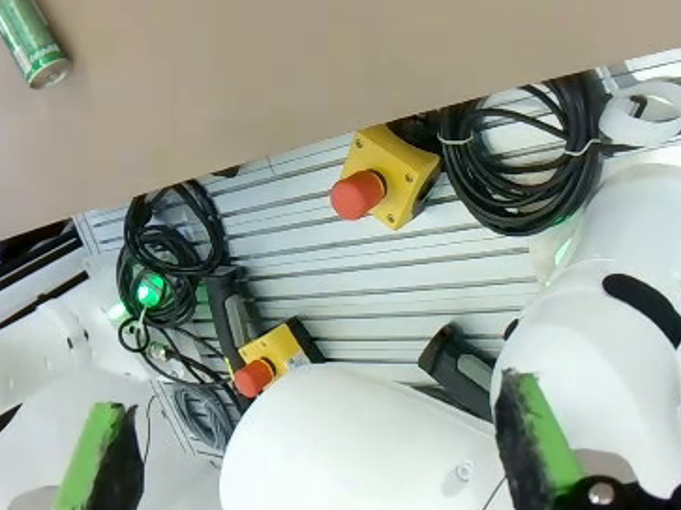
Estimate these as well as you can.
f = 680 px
- Guess how far point <621, 492> is from the lens.
[a] 4.1 inches
[b] 0.5 inches
[c] 1.0 inches
[d] 2.0 inches
- [a] 4.1 inches
- Guess how far point <614, 179> is from the lens.
[a] 19.9 inches
[b] 31.8 inches
- [a] 19.9 inches
- Guess how far point <222, 62> is from the lens.
[a] 21.8 inches
[b] 10.4 inches
- [a] 21.8 inches
- Guess how far point <616, 44> is from the lens.
[a] 7.9 inches
[b] 4.4 inches
[c] 2.5 inches
[d] 14.1 inches
- [d] 14.1 inches
- Guess how far point <344, 362> is from the lens.
[a] 33.3 inches
[b] 62.9 inches
[c] 9.3 inches
[d] 17.6 inches
- [a] 33.3 inches
- Guess how far point <96, 227> is from the lens.
[a] 41.1 inches
[b] 20.7 inches
- [a] 41.1 inches
- Judging from the image, how far is point <222, 62> from point <301, 239>?
[a] 11.2 inches
[b] 2.6 inches
[c] 5.4 inches
[d] 23.2 inches
- [a] 11.2 inches
- Is point <301, 239> out past 23 inches from the camera?
[a] No
[b] Yes
- [b] Yes
